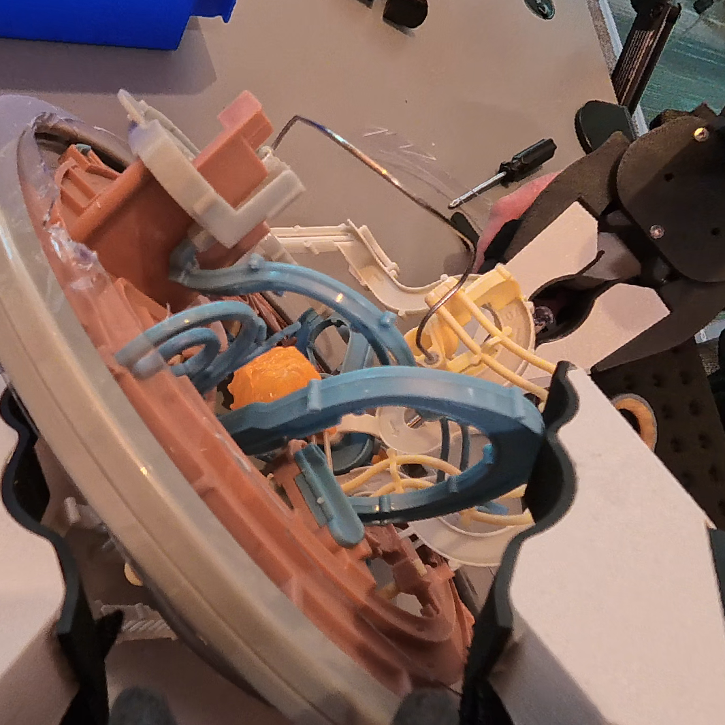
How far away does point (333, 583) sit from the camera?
3.71 inches

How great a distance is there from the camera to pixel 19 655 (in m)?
0.056

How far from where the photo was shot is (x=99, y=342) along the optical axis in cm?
8.6

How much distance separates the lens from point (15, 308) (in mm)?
80

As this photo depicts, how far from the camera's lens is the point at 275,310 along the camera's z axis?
0.697 feet

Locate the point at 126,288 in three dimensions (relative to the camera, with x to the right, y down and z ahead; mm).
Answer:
(-48, -15, 107)

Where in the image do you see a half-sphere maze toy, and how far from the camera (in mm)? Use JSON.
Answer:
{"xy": [173, 470], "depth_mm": 79}

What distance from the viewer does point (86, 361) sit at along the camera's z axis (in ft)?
0.261

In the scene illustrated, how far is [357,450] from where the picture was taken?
0.518 feet

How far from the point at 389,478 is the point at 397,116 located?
28.8 cm

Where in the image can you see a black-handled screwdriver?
[505, 177]

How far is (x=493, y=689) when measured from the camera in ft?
0.240

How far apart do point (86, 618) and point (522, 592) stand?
0.191ft

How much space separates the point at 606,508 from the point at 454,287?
3.94 inches

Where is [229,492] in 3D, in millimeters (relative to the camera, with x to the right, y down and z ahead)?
(-22, 22, 87)

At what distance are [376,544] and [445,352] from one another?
2.56 inches
